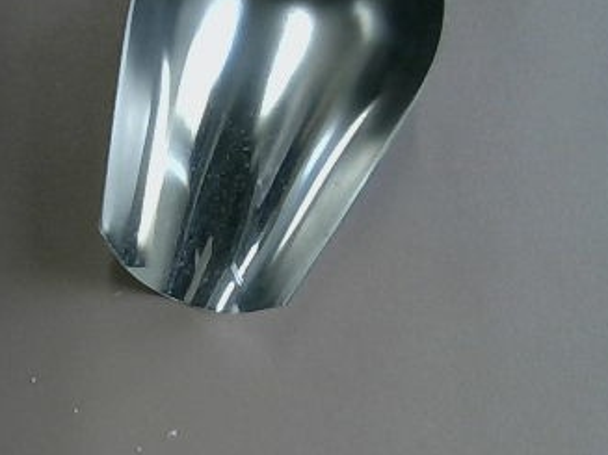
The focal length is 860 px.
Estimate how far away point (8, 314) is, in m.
0.310
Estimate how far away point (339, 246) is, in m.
0.309
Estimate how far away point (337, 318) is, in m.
0.310
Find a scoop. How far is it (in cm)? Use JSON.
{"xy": [283, 36], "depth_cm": 28.6}
